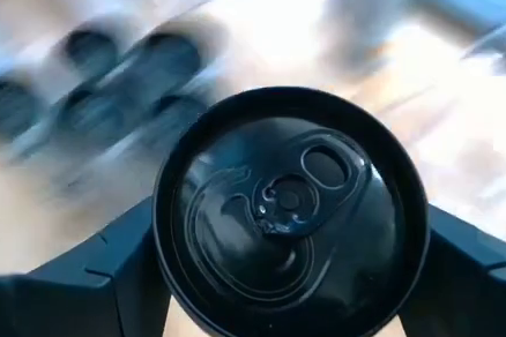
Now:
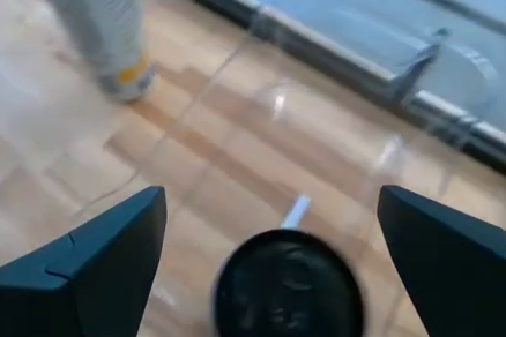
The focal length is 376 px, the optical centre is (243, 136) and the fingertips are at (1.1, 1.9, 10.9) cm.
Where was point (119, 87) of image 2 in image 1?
[360, 64]
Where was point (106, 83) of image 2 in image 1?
[354, 60]
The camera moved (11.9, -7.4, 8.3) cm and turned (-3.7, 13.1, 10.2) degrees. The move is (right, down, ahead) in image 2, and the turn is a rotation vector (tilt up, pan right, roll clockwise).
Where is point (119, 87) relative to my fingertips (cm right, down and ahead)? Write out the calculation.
In image 1: (360, 64)
Lens distortion: small
Corrected for the turn = (360, 64) rotated by (3.7, -13.1, -10.2) degrees = (256, 30)
Disparity in x = 256 - 119 = 137 px
Pixels from centre = 256 - 243 = 13 px
Depth = (focal length * move right - pixels from centre * move ahead) / disparity = (376 * 11.9 - 13 * 8.3) / 137 = (4474.4 - 107.9) / 137 = 4366.5 / 137 = 31.9 cm
Right of the camera = (x - centre x) * depth / focal length = (119 - 243) * 31.9 / 376 = -10.5 cm
Down from the camera = (y - centre y) * depth / focal length = (87 - 136) * 31.9 / 376 = -4.2 cm
Offset = (right, down, depth) - fingertips = (-10.5, -4.2, 31.9) - (1.1, 1.9, 10.9) = (-11.6, -6.1, 21.0) cm
Between the fingers? no
